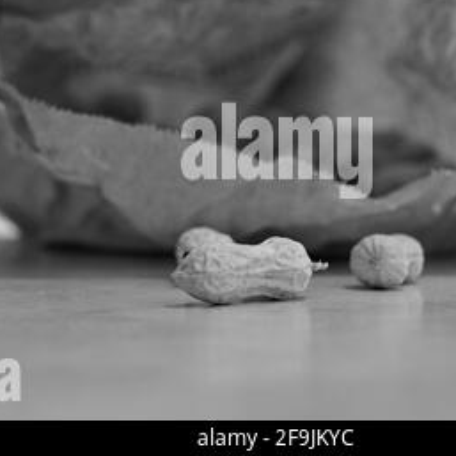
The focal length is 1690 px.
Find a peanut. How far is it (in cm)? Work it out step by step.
Location: (245, 270)
Opposite edges: (172, 275), (325, 265)
Size in the image = sqrt((325 - 172)^2 + (275 - 265)^2) = 153 px
True size ≈ 3.9 cm
Distance = focal length * true size / size in the image = 1690 * 3.9 / 153 = 43.1 cm
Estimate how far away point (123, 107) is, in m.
0.531
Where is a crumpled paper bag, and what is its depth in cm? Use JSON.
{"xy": [286, 55], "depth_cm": 53.4}
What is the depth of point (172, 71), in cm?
53.1
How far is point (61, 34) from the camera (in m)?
0.518
